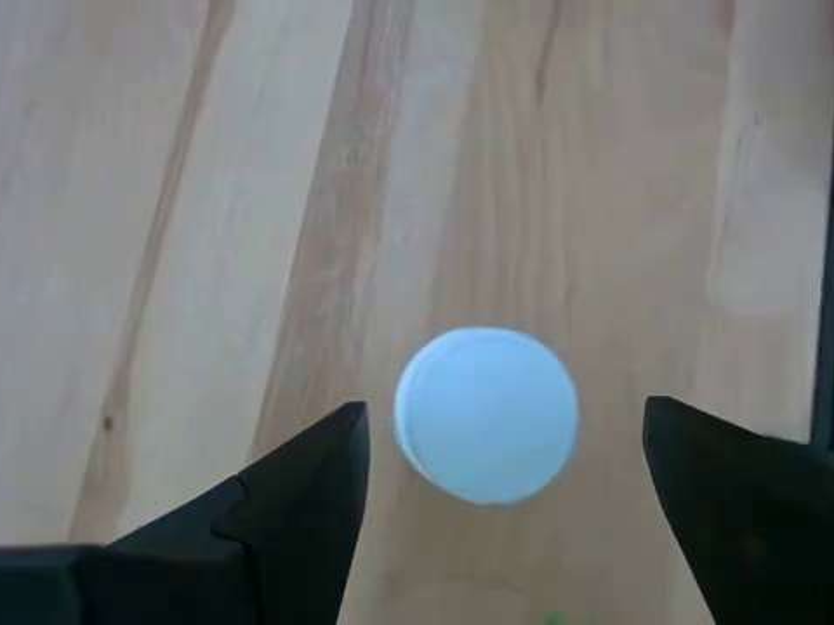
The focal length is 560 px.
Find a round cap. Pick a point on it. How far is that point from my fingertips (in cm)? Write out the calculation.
Where the fingertips would meet: at (503, 416), depth: about 11.0 cm
Round cap: at (487, 398), depth: about 11.3 cm
Forward = object depth - fingertip depth = 11.3 - 11.0 = 0.3 cm
Right of the fingertips: about -0.3 cm
Down from the fingertips: about -0.3 cm
Straight-line distance = sqrt(forward^2 + right^2 + down^2) = sqrt(0.3^2 + (-0.3)^2 + (-0.3)^2) = 0.5 cm
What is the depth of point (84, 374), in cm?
17.1
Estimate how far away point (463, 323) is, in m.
0.187
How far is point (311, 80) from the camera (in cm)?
19.4
